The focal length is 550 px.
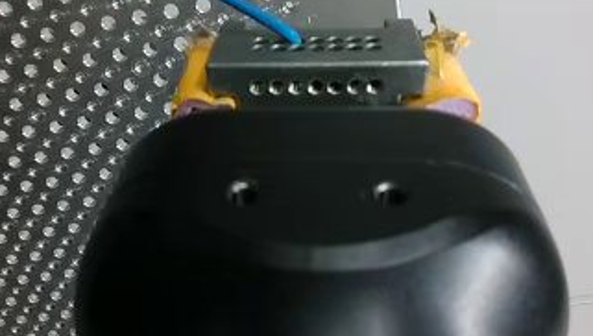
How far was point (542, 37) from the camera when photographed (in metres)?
0.341

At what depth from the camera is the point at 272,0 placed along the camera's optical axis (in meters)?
0.329

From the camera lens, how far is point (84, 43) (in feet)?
1.138

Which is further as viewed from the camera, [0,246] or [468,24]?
[0,246]

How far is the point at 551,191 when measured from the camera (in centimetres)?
39.4

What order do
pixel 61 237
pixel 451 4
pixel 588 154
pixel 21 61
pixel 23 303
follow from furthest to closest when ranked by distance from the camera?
pixel 23 303, pixel 61 237, pixel 588 154, pixel 21 61, pixel 451 4

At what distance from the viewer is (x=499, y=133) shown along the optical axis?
1.226 ft

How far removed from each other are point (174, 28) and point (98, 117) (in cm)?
8.4

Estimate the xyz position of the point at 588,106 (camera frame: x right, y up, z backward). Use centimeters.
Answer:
(19.1, 4.0, -36.2)

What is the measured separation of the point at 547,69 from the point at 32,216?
1.231 feet

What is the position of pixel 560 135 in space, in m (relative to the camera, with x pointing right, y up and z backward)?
(0.178, 0.022, -0.373)

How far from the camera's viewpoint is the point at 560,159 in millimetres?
382

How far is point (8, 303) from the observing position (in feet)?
1.513

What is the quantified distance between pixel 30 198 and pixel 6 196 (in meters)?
0.018

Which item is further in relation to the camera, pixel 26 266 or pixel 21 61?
pixel 26 266

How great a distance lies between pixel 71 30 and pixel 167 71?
0.205ft

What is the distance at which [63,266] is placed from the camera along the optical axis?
1.440ft

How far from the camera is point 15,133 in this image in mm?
381

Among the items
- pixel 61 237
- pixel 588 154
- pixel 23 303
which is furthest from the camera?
pixel 23 303

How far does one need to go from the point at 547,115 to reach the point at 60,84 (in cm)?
32.1

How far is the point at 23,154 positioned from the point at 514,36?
0.337 metres

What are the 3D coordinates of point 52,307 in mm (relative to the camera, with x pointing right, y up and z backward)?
(-202, -115, -463)

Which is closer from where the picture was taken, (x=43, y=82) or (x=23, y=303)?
(x=43, y=82)
